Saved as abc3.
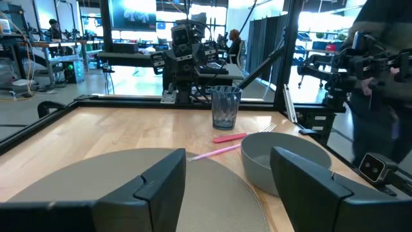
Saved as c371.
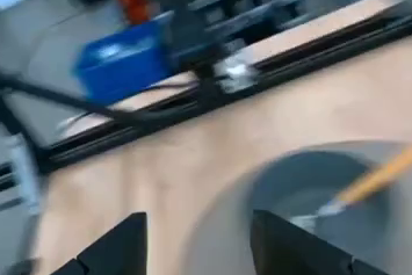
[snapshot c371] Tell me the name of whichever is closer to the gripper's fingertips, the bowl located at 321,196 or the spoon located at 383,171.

spoon

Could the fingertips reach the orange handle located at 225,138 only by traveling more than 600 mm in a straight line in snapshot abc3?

No.

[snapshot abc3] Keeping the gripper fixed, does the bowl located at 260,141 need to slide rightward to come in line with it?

No.

